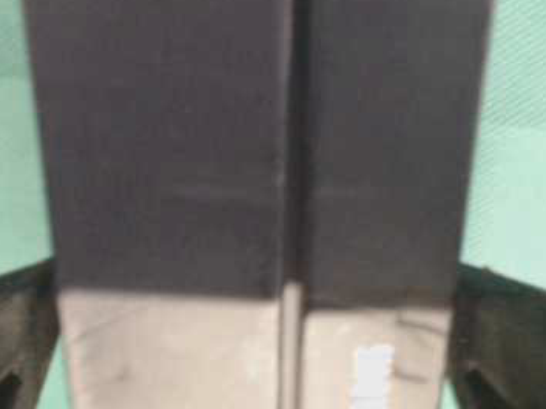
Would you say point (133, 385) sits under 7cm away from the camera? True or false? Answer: False
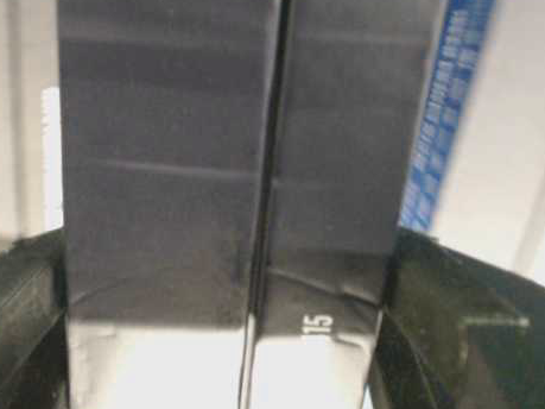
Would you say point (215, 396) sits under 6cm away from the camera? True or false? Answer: False
